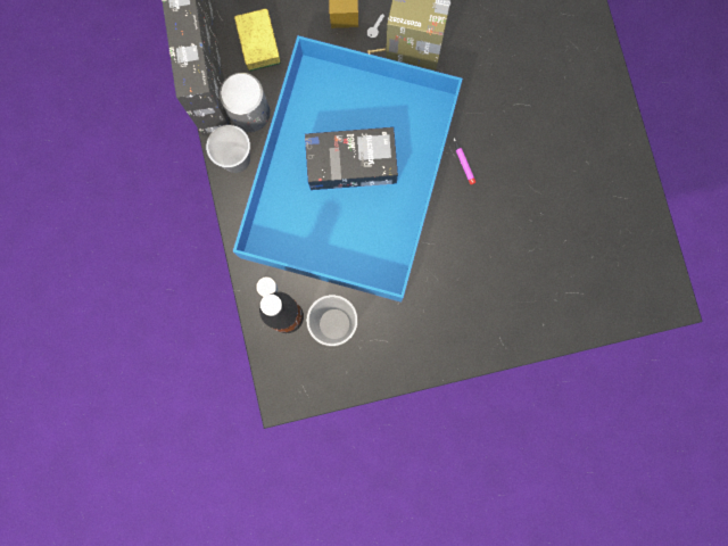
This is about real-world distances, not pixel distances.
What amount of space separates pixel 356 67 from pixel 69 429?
122.9cm

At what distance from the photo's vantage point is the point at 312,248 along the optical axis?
144.4cm

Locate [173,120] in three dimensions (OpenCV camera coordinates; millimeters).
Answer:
(-515, -414, 2176)

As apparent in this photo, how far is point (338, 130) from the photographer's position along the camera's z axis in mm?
1472

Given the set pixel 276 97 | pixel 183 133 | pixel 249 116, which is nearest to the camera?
pixel 249 116

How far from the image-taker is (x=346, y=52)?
142.5 cm

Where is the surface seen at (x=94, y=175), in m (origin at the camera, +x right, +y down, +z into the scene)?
(-0.722, -0.261, 2.158)

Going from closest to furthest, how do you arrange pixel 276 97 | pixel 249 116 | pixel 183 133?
pixel 249 116 → pixel 276 97 → pixel 183 133

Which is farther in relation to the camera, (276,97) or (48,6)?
(48,6)

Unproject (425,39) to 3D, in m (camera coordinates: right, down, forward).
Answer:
(0.104, -0.393, 1.353)

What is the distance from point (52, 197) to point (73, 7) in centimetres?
53.6

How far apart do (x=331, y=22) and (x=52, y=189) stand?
3.465 feet

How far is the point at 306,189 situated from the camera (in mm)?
1458

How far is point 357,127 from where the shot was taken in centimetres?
147.2

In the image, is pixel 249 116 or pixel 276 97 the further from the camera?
pixel 276 97

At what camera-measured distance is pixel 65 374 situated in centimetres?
208.9

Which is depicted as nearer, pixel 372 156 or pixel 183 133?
pixel 372 156

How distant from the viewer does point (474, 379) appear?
2077 millimetres

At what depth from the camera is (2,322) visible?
6.918 ft

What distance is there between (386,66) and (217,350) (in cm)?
96.7

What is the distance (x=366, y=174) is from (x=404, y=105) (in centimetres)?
17.4

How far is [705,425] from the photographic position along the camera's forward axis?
205.6 cm

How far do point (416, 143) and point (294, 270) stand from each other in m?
0.33
